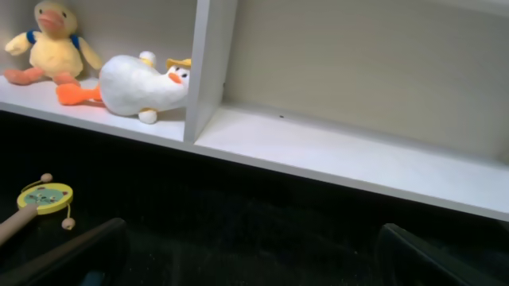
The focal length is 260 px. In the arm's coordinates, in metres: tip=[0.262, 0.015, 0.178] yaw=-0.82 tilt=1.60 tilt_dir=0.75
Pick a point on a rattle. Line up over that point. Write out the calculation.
Rattle: pixel (39, 199)
Where the gripper would land: below the image
Offset right in the image ≈ -0.212 m
Offset up in the image ≈ 0.145 m
Image right, in the arm's axes = (cos(yaw), sin(yaw)) = (cos(-0.82), sin(-0.82)) = (0.682, -0.731)
Image up, in the arm's axes = (-sin(yaw), cos(yaw)) = (0.731, 0.682)
Move = offset right × image right + offset up × image up = -0.212 × (0.682, -0.731) + 0.145 × (0.731, 0.682) = (-0.039, 0.254) m
Target = tip + move = (0.262, 0.015) + (-0.039, 0.254) = (0.223, 0.269) m
Distance to move = √((-0.039)² + 0.254²) = 0.257 m
Lined up already (within 0.02 m)? 0.257 ≥ 0.02, so no
